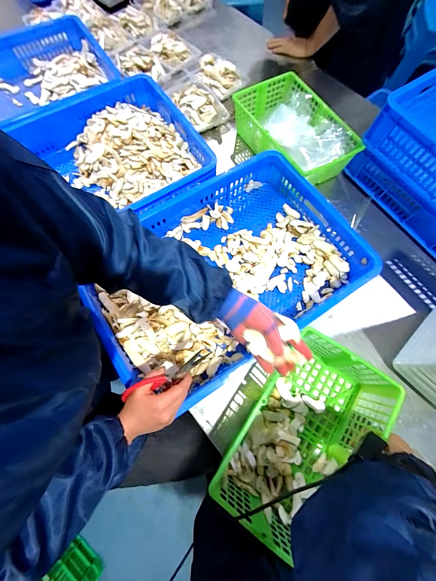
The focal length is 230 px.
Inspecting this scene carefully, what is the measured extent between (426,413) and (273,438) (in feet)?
1.193

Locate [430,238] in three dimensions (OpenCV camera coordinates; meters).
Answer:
(0.564, -0.138, 0.608)

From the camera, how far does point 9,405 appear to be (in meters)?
0.172

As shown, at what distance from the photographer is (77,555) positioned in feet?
3.172

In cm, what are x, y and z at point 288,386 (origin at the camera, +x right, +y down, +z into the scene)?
(15.9, 21.7, 51.3)

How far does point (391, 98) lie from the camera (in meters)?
0.530

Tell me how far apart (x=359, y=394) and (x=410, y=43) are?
6.943 ft

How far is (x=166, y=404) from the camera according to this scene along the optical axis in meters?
0.359

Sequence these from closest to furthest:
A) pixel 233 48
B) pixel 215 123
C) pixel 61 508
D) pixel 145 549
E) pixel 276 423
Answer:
pixel 61 508, pixel 276 423, pixel 215 123, pixel 233 48, pixel 145 549

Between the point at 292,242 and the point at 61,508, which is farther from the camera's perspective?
the point at 292,242

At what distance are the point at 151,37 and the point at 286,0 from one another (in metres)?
0.584

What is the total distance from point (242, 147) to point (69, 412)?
802 millimetres

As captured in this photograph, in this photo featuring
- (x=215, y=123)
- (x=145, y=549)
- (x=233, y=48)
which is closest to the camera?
(x=215, y=123)

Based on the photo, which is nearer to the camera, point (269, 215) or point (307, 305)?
point (307, 305)

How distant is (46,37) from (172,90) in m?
0.518

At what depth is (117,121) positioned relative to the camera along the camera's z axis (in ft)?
2.193

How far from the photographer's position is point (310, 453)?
1.573ft

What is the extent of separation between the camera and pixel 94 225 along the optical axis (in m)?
0.281

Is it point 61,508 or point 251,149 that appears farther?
point 251,149

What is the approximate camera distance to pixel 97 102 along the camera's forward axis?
0.698 metres

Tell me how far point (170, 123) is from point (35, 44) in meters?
0.675

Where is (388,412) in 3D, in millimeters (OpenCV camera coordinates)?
(322, 230, 430)

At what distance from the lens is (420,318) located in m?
0.572
